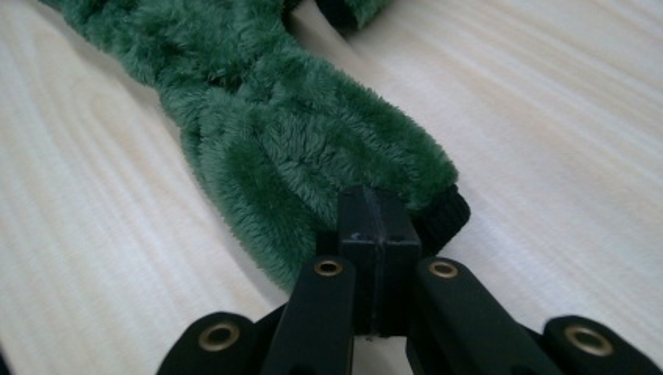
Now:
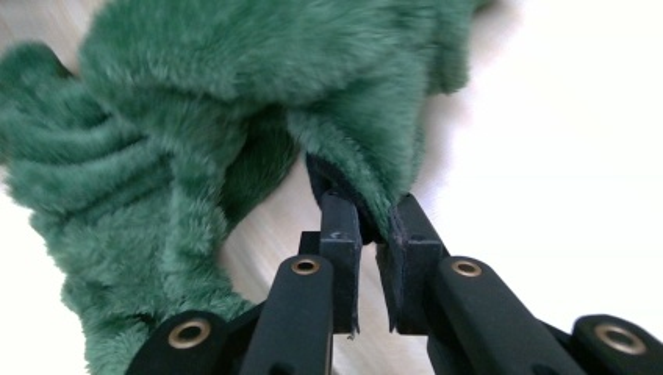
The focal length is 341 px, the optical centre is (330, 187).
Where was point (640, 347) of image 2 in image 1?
on the gripper
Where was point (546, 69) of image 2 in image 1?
out of view
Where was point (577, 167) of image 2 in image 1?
out of view
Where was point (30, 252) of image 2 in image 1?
[51, 61]
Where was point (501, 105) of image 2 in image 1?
out of view
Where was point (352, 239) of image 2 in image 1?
on the gripper
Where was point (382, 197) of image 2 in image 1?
moved
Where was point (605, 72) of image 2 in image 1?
out of view
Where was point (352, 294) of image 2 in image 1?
on the gripper
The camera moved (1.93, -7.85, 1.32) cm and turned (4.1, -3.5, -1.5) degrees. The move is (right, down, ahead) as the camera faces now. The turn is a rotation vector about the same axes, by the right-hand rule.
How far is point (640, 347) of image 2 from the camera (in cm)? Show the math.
In image 1: it moves with the camera, so can't triangulate
Estimated depth ≈ 5.3 cm
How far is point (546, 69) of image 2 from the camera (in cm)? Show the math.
In image 1: out of view, so can't triangulate
Estimated depth ≈ 15.7 cm
